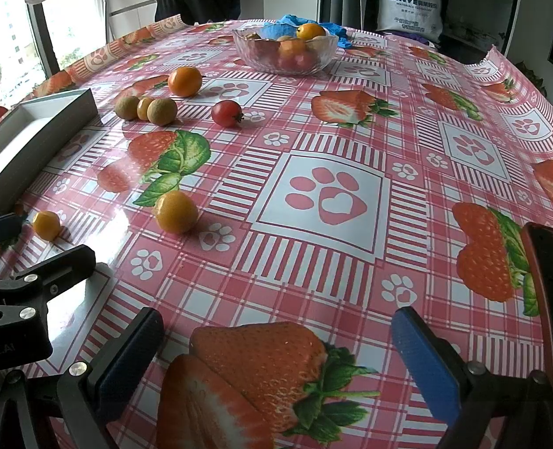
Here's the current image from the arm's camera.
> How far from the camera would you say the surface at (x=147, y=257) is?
131 millimeters.
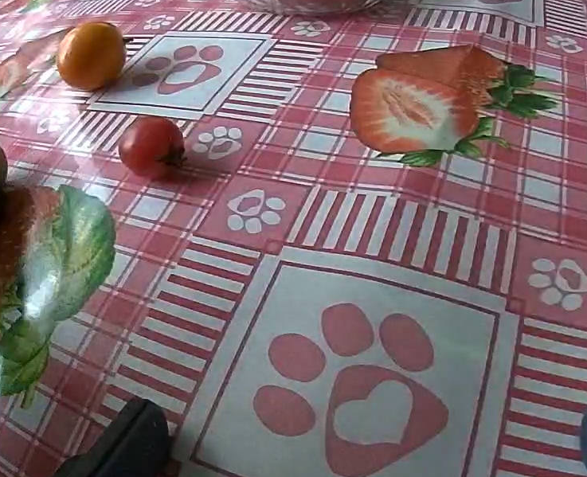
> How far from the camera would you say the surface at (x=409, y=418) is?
107 millimeters.
